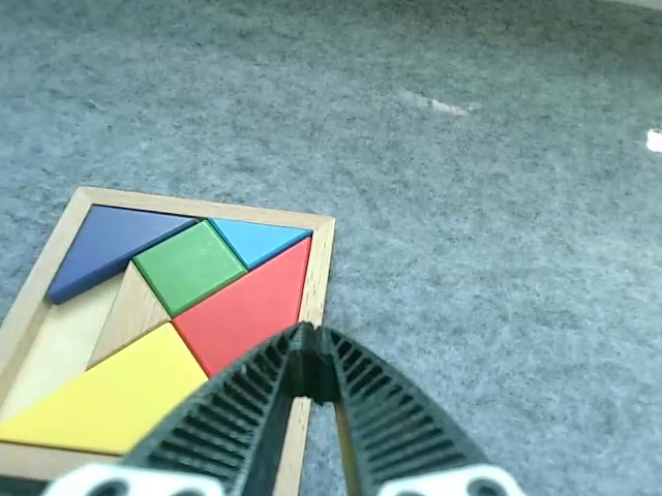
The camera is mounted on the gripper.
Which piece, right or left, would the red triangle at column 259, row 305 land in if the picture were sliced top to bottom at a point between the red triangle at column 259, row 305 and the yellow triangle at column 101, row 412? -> Right
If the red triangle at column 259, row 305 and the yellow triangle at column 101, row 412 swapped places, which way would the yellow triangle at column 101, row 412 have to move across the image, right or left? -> Right
